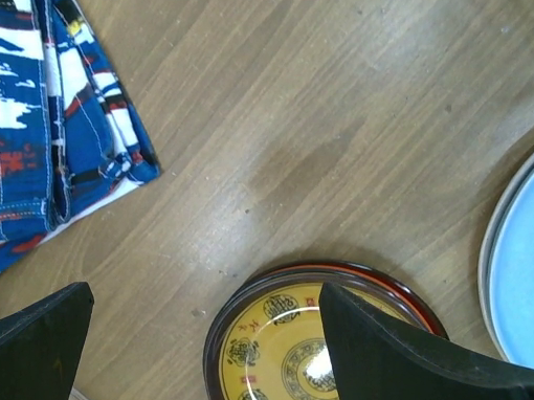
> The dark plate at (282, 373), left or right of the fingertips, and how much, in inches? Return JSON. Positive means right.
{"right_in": 1.9}
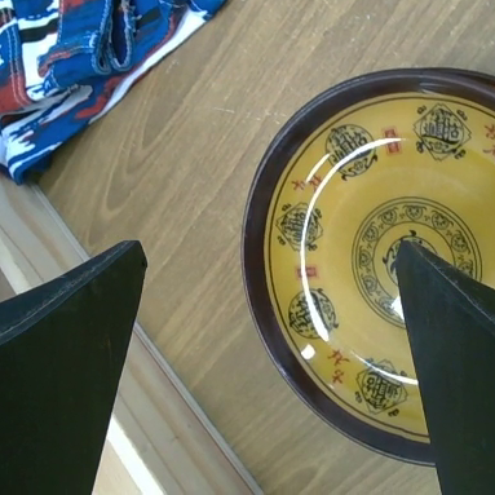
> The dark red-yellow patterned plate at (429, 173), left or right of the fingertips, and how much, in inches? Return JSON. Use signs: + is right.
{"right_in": 2.4}
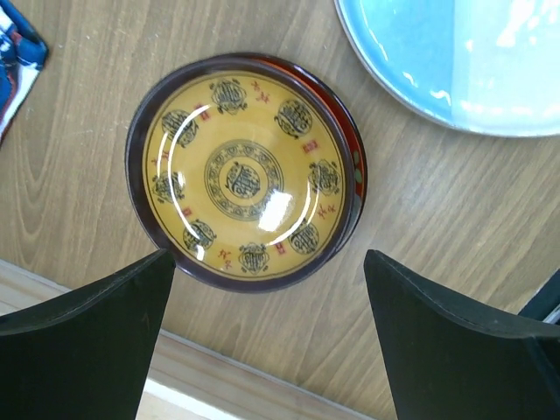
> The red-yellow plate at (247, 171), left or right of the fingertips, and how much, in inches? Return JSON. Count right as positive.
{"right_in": -0.7}
